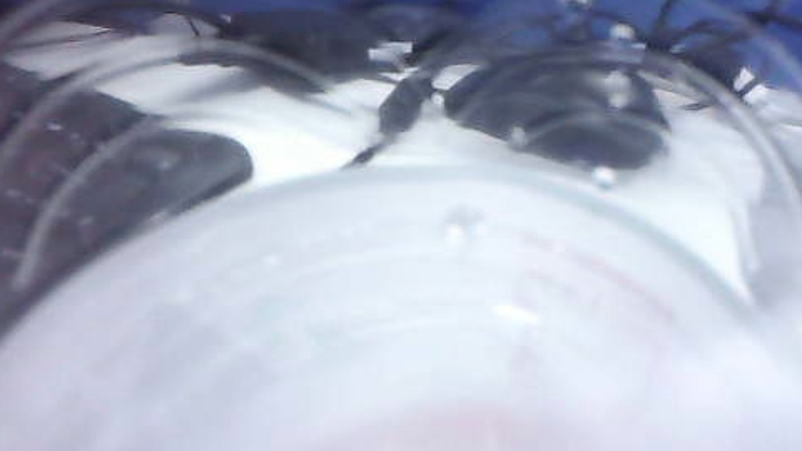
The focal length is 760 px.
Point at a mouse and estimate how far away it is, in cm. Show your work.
Location: (578, 114)
Endpoints: (446, 104), (667, 121)
Apparent size = sqrt((667 - 446)**2 + (121 - 104)**2) = 222 px
True size ~ 10.1 cm
Distance from the camera = focal length * true size / apparent size = 760 * 10.1 / 222 = 34.6 cm
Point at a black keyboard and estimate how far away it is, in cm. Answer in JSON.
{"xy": [101, 169], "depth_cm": 27.3}
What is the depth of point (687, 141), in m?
0.355
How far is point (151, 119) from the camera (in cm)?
30.3
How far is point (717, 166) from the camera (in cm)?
34.0
